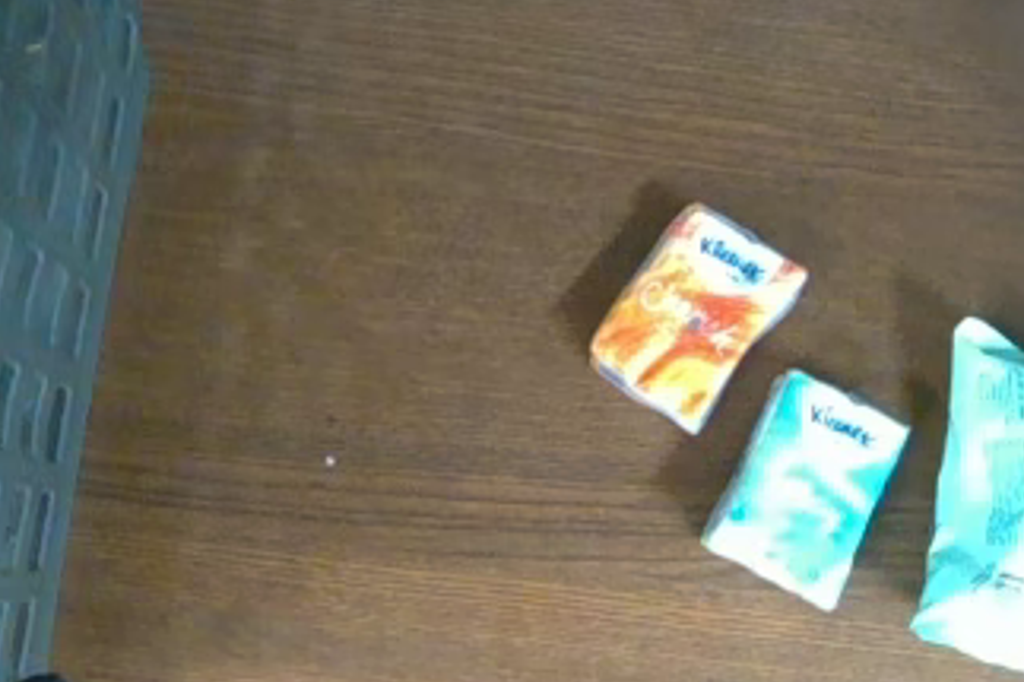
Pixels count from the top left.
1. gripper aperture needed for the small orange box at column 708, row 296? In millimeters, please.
50
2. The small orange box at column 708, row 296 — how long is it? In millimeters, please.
77
